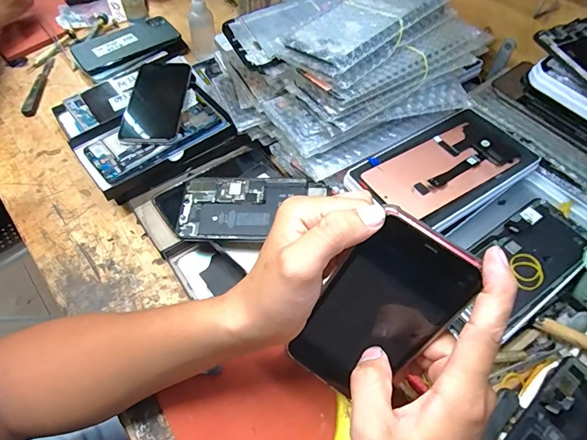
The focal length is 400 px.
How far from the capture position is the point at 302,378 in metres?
0.349

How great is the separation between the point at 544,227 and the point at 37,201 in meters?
0.553

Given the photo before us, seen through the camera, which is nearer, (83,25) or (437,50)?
(437,50)

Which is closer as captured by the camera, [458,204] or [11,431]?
[11,431]

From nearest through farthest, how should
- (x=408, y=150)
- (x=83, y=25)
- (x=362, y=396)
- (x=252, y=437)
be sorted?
(x=362, y=396)
(x=252, y=437)
(x=408, y=150)
(x=83, y=25)

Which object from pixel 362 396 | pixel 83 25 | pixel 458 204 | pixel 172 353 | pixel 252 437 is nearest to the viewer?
pixel 362 396

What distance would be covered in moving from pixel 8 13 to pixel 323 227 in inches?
24.80

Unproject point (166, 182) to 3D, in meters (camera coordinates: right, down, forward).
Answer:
(-0.154, -0.045, 0.473)

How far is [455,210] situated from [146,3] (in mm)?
620

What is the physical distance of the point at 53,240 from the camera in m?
0.424

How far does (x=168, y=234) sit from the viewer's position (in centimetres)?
42.0

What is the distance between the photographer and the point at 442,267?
24.1cm

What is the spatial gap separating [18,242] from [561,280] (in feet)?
2.766

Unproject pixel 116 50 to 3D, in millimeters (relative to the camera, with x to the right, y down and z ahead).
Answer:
(-260, -246, 580)

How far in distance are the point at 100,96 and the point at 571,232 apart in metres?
0.556

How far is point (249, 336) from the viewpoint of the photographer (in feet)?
0.840

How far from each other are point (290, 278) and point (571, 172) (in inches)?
13.86

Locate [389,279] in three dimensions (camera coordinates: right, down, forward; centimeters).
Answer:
(6.1, 3.9, 26.0)

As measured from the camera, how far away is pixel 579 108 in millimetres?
382

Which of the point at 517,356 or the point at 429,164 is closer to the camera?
the point at 517,356

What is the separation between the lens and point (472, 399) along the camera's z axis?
0.218m

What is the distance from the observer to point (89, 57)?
58.4 centimetres

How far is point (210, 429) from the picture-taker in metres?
0.324
